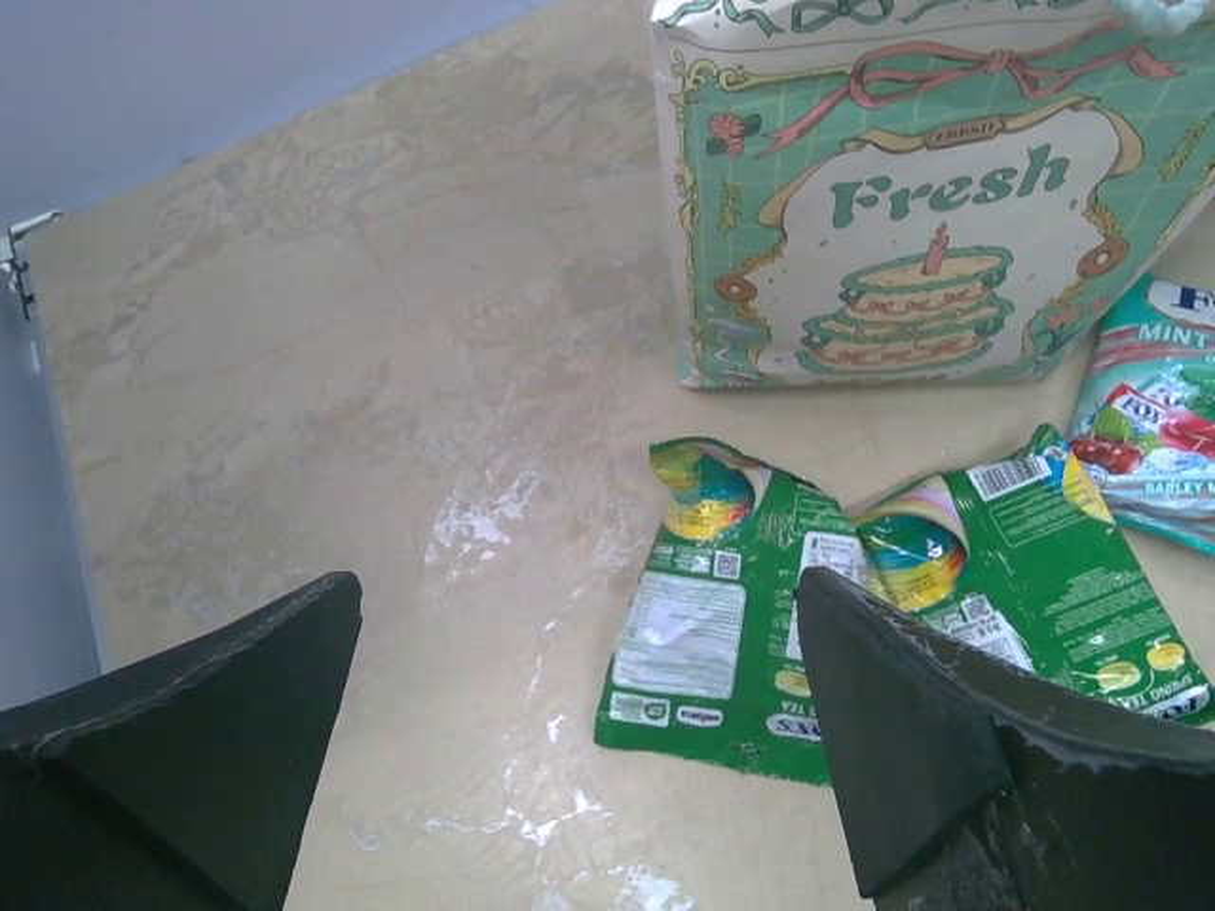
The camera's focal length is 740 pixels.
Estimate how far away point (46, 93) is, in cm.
47.3
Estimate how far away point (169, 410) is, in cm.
46.1
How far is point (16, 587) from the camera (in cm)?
41.6
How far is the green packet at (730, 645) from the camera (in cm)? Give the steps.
Real span ~ 14.8 cm
Edge pixels: (709, 761), (763, 464)
Span in pixels = sqrt((763 - 709)**2 + (761 - 464)**2) = 302 px
Distance = focal length * real span / span in pixels = 740 * 14.8 / 302 = 36.3 cm
